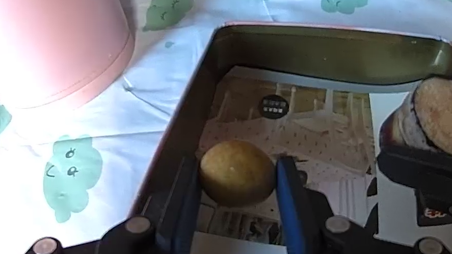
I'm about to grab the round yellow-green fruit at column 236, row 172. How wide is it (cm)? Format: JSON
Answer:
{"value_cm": 2.7}
